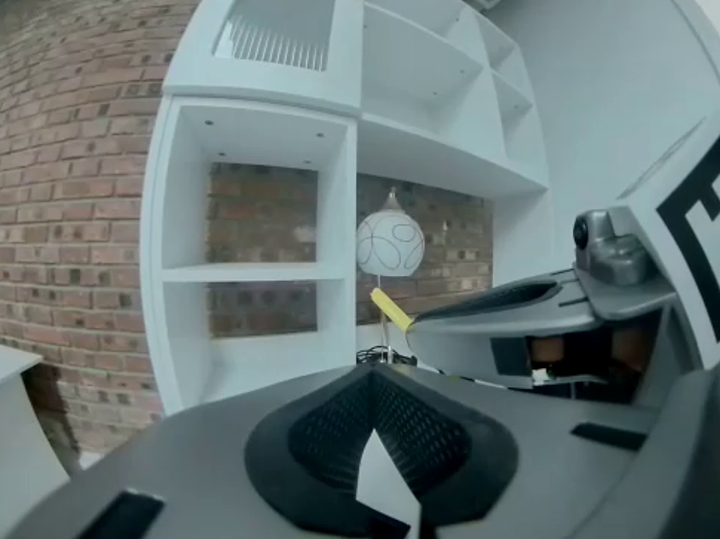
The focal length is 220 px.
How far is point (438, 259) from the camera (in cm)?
79.7
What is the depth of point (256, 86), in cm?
25.3
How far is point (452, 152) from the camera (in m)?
0.449
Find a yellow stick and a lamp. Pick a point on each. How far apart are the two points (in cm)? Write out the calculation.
Yellow stick: at (380, 297), depth: about 15.7 cm
Lamp: at (389, 239), depth: about 36.4 cm
Difference across the image: about 6.0 cm
Depth difference = 36.4 - 15.7 = 20.7 cm
Distance = sqrt(difference across the image^2 + depth difference^2) = sqrt(6.0^2 + 20.7^2) = 21.6 cm
